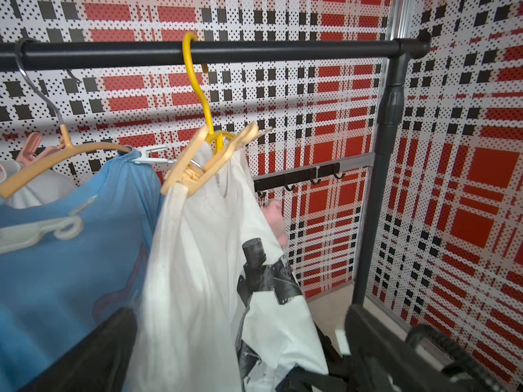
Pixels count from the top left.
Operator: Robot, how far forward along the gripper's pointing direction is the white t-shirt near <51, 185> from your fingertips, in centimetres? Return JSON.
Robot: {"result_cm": 22.2}
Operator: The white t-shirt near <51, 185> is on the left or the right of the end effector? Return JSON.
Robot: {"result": "left"}
